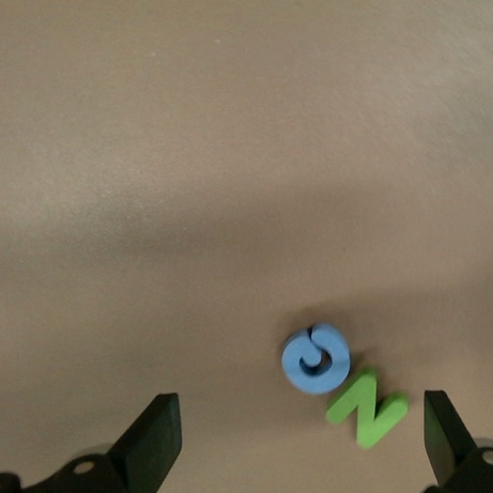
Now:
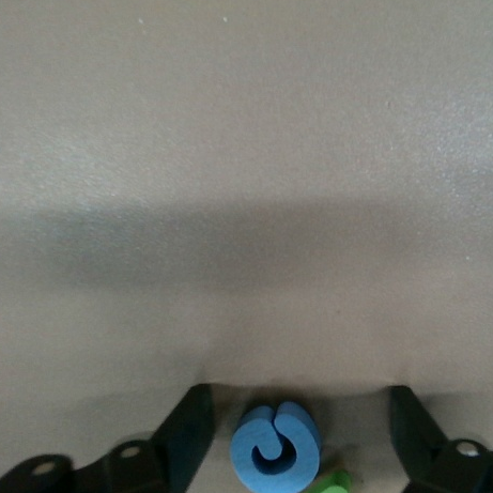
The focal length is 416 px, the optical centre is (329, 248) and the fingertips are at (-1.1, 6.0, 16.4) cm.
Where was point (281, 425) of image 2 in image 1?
[317, 340]
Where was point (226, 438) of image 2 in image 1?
[276, 355]
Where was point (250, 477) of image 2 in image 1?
[301, 381]
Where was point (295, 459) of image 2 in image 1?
[331, 362]
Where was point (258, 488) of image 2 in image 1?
[308, 387]
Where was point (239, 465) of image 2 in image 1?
[290, 373]
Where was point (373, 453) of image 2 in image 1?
[389, 349]
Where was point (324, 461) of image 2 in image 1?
[353, 359]
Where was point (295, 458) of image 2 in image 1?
[331, 362]
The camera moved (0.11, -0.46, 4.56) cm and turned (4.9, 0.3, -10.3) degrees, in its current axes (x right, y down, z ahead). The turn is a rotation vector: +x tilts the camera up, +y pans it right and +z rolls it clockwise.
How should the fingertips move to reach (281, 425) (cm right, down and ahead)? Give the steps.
In image 1: (317, 340)
Lens distortion: small
With the camera's turn undone = (317, 340) rotated by (-4.9, -0.3, 10.3) degrees = (295, 374)
Disparity in y = 374 - 425 = -51 px
Pixels from centre = 374 - 248 = 126 px
Depth = (focal length × move down - pixels from centre × move ahead) / disparity = (416 × (-0.46) - 126 × 4.56) / (-51) = (-191.36 - 574.56) / (-51) = -765.92 / (-51) = 15.0 cm
Right of the camera = (x - centre x) × depth / focal length = (281 - 329) × 15.0 / 416 = -1.7 cm
Down from the camera = (y - centre y) × depth / focal length = (425 - 248) × 15.0 / 416 = 6.4 cm
From the fingertips = (right, down, depth) - fingertips = (-1.7, 6.4, 15.0) - (-1.1, 6.0, 16.4) = (-0.6, 0.4, -1.4) cm
If I closed now, would that point be between the fingertips? yes
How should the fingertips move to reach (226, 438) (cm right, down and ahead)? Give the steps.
In image 1: (276, 355)
Lens distortion: small
With the camera's turn undone = (276, 355) rotated by (-4.9, -0.3, 10.3) degrees = (250, 382)
Disparity in y = 382 - 438 = -56 px
Pixels from centre = 382 - 248 = 134 px
Depth = (focal length × move down - pixels from centre × move ahead) / disparity = (416 × (-0.46) - 134 × 4.56) / (-56) = (-191.36 - 611.04) / (-56) = -802.4 / (-56) = 14.3 cm
Right of the camera = (x - centre x) × depth / focal length = (226 - 329) × 14.3 / 416 = -3.5 cm
Down from the camera = (y - centre y) × depth / focal length = (438 - 248) × 14.3 / 416 = 6.5 cm
From the fingertips = (right, down, depth) - fingertips = (-3.5, 6.5, 14.3) - (-1.1, 6.0, 16.4) = (-2.4, 0.5, -2.1) cm
If I closed now, would that point be between the fingertips? maybe
